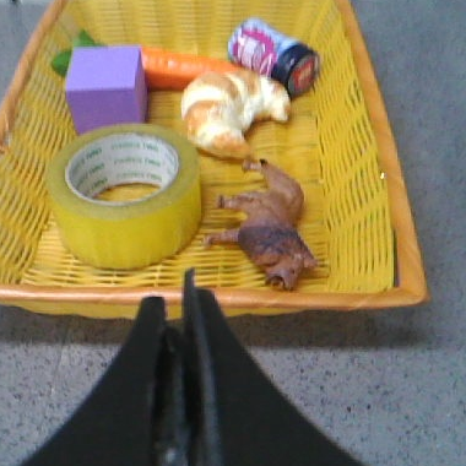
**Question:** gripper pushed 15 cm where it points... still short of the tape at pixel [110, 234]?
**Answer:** yes

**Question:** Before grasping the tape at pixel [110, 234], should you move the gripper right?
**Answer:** no

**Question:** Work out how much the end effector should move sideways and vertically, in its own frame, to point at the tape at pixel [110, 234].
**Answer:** 4.2 cm left; 10.6 cm down

